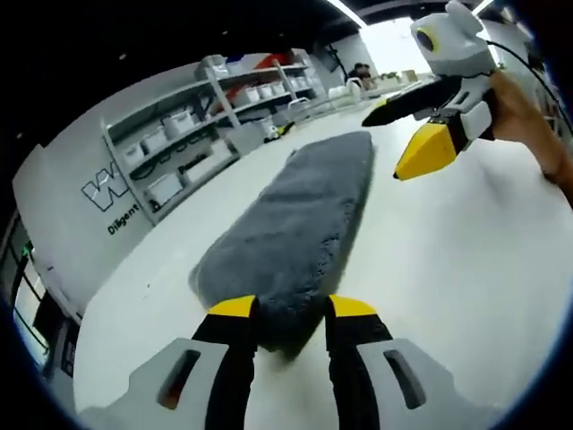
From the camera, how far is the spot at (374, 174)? 239 millimeters
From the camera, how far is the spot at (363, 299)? 111 millimeters
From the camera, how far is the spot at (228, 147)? 2464 millimeters
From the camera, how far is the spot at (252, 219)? 230 millimeters
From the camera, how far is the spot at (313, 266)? 132 millimeters
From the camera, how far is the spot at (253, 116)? 3220 millimeters
